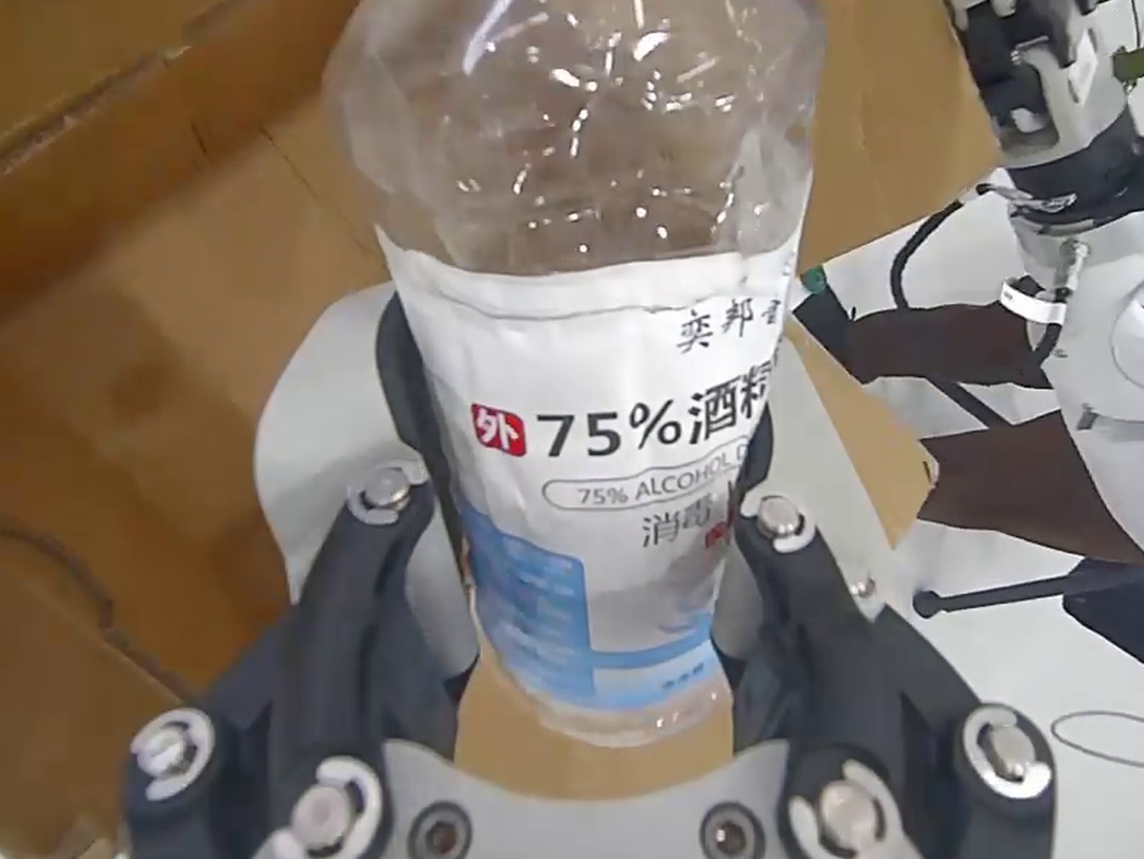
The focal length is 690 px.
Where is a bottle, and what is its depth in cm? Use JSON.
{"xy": [572, 90], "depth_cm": 7.0}
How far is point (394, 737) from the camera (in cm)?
7.4
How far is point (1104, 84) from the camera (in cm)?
29.3
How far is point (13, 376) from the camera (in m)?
0.338
